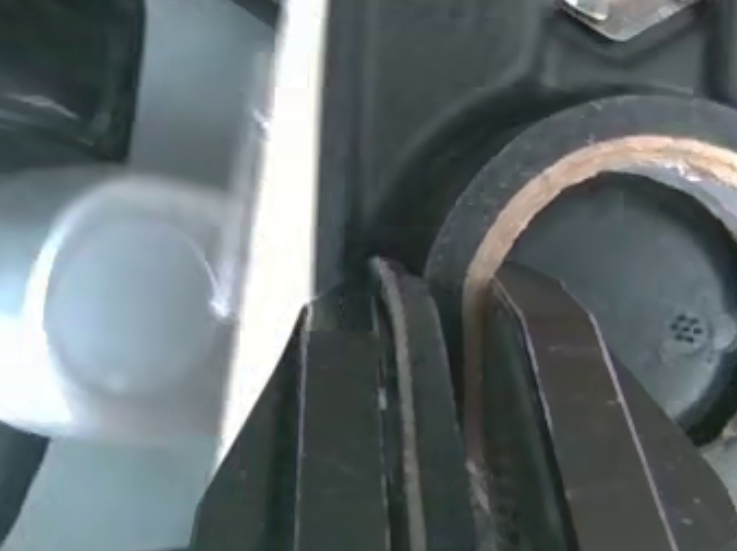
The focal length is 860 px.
- Need the farther of the spot at pixel (86, 247) and the spot at pixel (683, 543) from the camera.
(a) the spot at pixel (683, 543)
(b) the spot at pixel (86, 247)
- (b) the spot at pixel (86, 247)
- is the spot at pixel (297, 432) closer than 140 millimeters to the camera
(a) No
(b) Yes
- (b) Yes
- Estimate how far from the lens the spot at pixel (491, 371) is.
(a) 83 millimeters
(b) 153 millimeters
- (a) 83 millimeters
- So how far away from us is the spot at pixel (49, 347) in this picture?
(a) 442 millimeters
(b) 248 millimeters
- (b) 248 millimeters
- Judge whether the spot at pixel (731, 20) lies more than 210 millimeters away from the camera.
(a) Yes
(b) No
- (b) No
- Find the distance between the spot at pixel (49, 347) and the spot at pixel (683, 543).
(a) 352 millimeters
(b) 218 millimeters
(c) 923 millimeters
(d) 570 millimeters
- (b) 218 millimeters
